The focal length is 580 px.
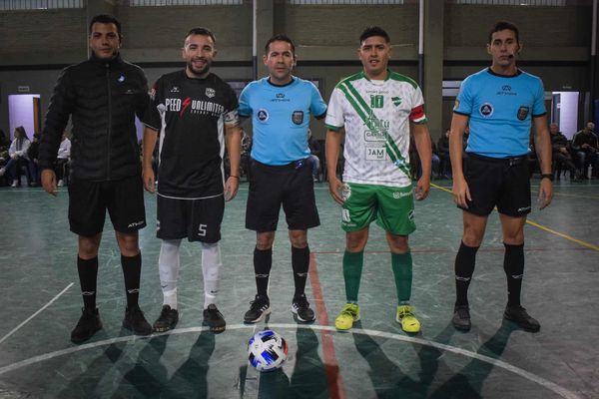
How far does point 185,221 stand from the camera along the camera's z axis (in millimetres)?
3758

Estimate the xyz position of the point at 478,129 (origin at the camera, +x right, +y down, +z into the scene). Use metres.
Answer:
(1.15, -0.45, 3.72)

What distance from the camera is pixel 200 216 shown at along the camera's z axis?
3740 mm

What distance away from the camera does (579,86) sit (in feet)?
59.4

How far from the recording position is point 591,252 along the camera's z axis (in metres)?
5.98

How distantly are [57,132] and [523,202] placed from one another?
2981 mm

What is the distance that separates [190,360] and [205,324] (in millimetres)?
615

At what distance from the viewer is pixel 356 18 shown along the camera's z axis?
57.7ft

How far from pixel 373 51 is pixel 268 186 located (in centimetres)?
111

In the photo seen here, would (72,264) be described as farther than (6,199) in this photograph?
No

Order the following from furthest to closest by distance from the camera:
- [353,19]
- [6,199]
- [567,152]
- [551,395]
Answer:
[353,19], [567,152], [6,199], [551,395]

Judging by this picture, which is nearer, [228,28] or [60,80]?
[60,80]

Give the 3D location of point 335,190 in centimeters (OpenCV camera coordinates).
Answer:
(24, -6, 375)

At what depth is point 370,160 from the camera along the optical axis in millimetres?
3680

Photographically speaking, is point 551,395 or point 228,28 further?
point 228,28

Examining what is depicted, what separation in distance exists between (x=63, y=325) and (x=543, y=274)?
3.96 metres

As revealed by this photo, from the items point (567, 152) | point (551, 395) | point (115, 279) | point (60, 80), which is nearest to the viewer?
point (551, 395)

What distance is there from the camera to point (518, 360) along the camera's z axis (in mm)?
3229

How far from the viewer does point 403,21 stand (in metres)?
17.6

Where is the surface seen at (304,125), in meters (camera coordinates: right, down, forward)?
(0.04, -0.51, 3.93)

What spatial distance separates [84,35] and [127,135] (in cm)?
1612

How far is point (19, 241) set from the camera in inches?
270

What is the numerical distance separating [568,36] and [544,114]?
53.8 ft
